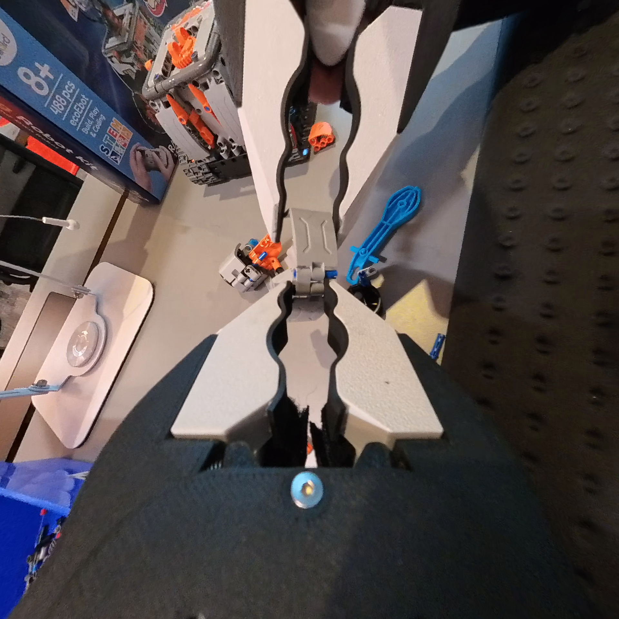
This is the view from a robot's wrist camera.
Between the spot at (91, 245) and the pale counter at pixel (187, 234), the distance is 23 centimeters.
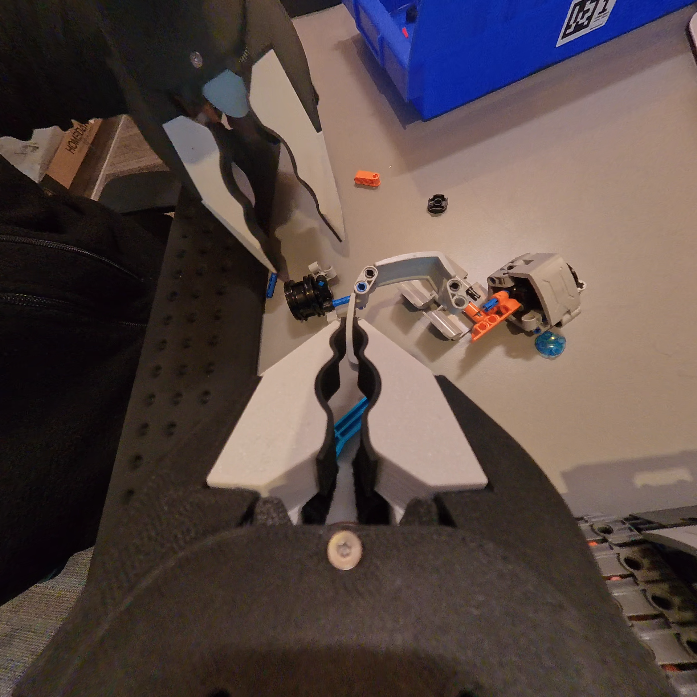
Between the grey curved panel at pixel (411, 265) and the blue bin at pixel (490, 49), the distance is 23 centimeters.
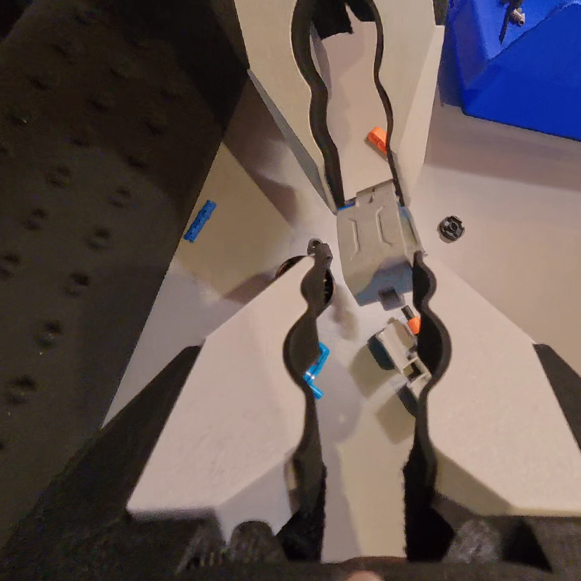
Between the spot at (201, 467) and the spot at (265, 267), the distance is 17 centimeters.
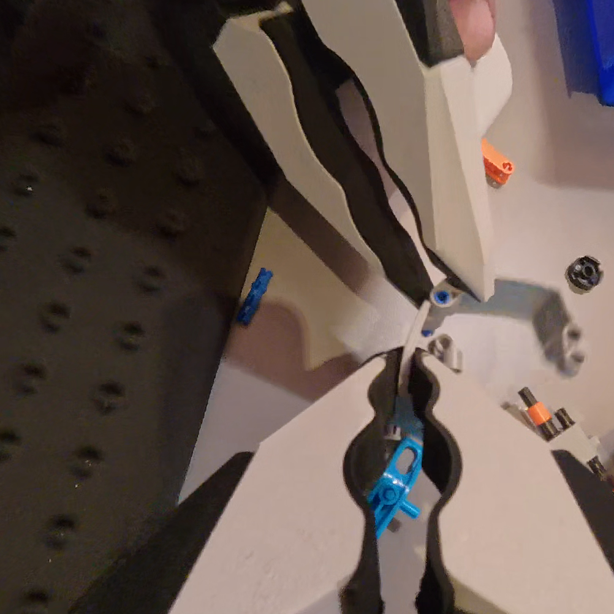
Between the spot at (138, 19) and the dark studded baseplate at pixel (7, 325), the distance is 13 centimeters.
